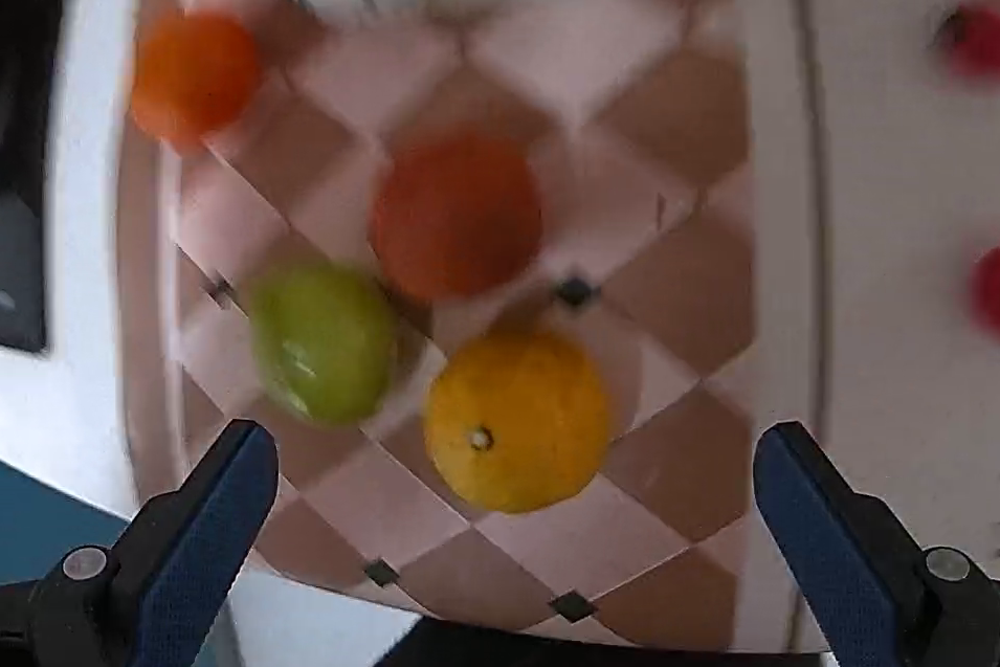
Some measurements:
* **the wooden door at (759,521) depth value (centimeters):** not in the image
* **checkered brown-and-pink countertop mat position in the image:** (665,127)
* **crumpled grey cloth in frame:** no
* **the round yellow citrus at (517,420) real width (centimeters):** 5.7
